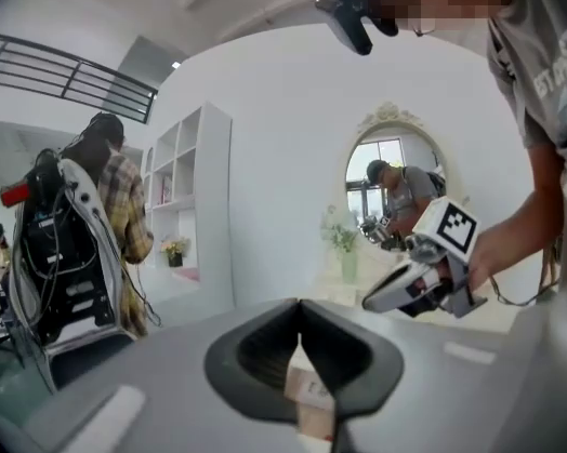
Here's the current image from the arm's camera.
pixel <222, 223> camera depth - 1056 mm.
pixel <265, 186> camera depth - 942 mm.
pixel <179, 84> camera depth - 1632 mm.
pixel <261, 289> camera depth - 973 mm.
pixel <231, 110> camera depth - 1093 mm.
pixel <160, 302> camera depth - 669 mm.
